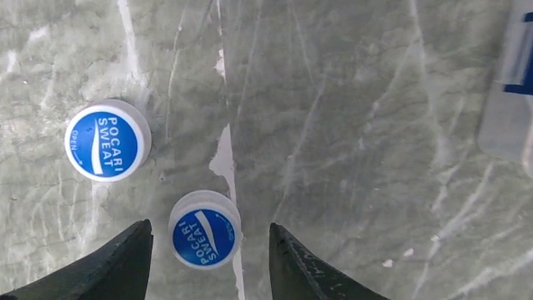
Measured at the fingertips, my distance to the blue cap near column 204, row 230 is 0.5 cm.
